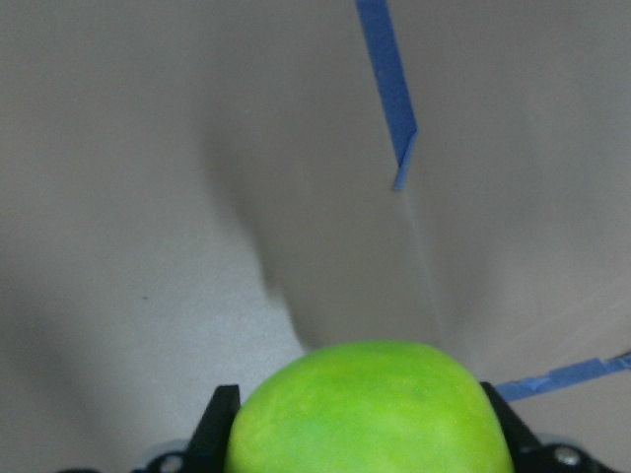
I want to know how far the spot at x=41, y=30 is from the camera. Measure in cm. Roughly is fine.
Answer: 15cm.
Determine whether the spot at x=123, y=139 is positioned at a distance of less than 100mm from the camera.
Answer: No.
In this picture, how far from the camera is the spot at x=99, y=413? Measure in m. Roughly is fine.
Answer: 0.20m.
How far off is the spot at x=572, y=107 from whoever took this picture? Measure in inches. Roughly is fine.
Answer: 6in.
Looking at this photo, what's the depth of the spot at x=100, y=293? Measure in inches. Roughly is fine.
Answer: 7in.
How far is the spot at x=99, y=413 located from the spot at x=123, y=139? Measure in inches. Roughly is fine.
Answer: 5in.
